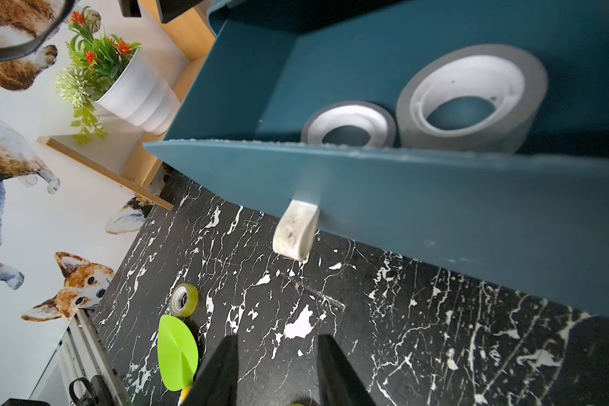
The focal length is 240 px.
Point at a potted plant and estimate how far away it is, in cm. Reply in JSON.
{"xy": [112, 77], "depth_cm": 43.4}
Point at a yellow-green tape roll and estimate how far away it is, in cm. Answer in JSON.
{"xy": [184, 298], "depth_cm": 37.2}
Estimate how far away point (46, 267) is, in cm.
50.3
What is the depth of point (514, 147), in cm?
8.7
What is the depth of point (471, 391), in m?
0.178
